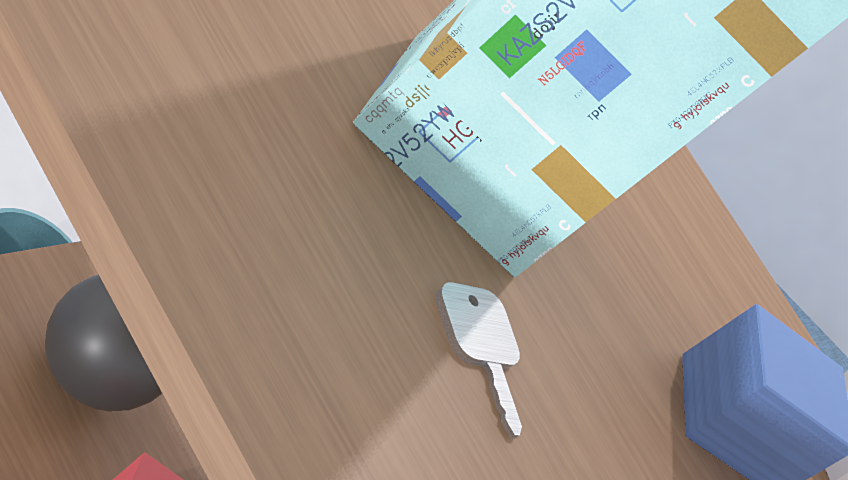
Need depth of the block near x=765, y=400 from the camera. In centimeters, please. Round it. Write numbers in words. Forty-nine centimetres.
So how far is the spot at x=583, y=386 from the block near x=765, y=400, in centimeters? Round it. Write numbers in words. Six centimetres.
I want to know how far the key near x=482, y=341 is from the camera. In centimeters, please. Round it. Write numbers in words. Forty-five centimetres.
Say how far the key near x=482, y=341 is from the spot at x=66, y=41. In centimeters, please. Round it. Write numbers in words. Fourteen centimetres.
How far away does the spot at x=372, y=286 sit from the point where this was shot, in centimeters? Round it. Write numbers in words. Forty-four centimetres.
Depth estimate for the spot at x=181, y=237, please. In centimeters, please. Round it. Write numbers in words. Forty centimetres.
From where the camera is, is the spot at x=66, y=41 the more distant one compared to the spot at x=485, y=180? No.
